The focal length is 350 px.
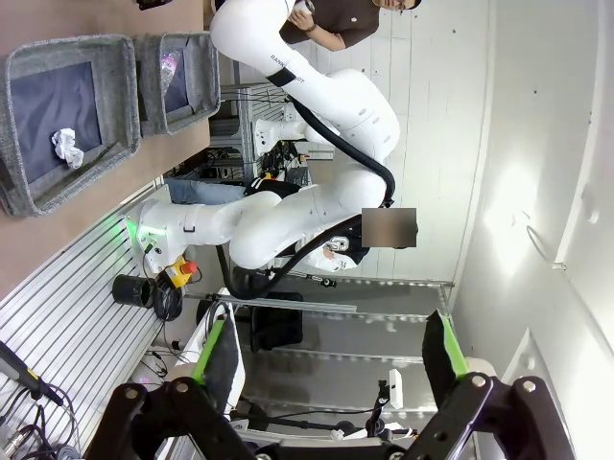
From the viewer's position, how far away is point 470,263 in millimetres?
3767

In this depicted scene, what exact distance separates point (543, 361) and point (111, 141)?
106.74 inches

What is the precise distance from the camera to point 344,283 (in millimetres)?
4401

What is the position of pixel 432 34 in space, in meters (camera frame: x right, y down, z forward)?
(1.170, -1.928, 2.817)

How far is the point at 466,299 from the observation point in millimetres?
3800

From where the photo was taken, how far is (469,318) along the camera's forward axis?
361.5 centimetres

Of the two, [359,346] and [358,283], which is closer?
[359,346]

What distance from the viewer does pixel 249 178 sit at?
2019 mm

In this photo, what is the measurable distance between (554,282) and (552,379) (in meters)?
0.675

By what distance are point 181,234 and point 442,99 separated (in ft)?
10.178

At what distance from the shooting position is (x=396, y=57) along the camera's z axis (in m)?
2.985

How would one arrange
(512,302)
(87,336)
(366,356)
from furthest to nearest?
(366,356), (512,302), (87,336)

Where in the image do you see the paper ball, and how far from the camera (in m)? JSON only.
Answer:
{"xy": [67, 144], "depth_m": 0.435}

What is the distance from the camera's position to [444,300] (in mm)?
4239

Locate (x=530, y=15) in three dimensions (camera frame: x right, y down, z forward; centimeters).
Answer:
(179.8, -180.0, 201.7)

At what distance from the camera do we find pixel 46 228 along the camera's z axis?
43.4 centimetres

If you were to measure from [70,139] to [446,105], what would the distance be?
3436 millimetres

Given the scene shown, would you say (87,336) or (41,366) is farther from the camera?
(87,336)
